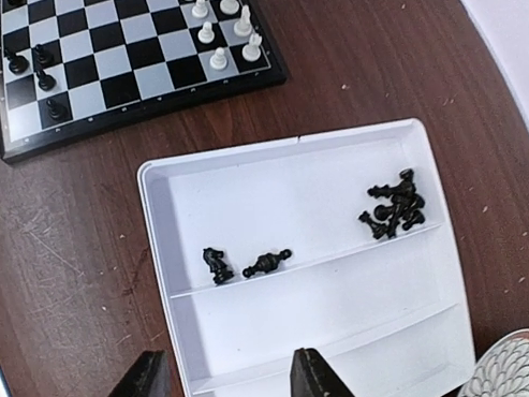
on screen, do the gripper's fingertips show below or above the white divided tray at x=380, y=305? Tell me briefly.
The gripper's fingertips appear below the white divided tray at x=380, y=305 in the image.
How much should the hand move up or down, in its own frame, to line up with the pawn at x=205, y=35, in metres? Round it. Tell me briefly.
The gripper should go 0.07 m up.
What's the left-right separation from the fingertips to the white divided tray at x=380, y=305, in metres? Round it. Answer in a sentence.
The lateral move that lines the hand up with the white divided tray at x=380, y=305 is 0.15 m to the right.
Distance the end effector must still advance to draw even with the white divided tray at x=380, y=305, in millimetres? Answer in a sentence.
In the pointing direction, the distance still to close between the jaws and the white divided tray at x=380, y=305 is 170 mm.
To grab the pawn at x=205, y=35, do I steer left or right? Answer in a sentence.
To grasp the pawn at x=205, y=35, the jaws have to slide left.
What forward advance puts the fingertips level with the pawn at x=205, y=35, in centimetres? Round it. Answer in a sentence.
The remaining forward travel before the fingers are even with the pawn at x=205, y=35 is 30 cm.
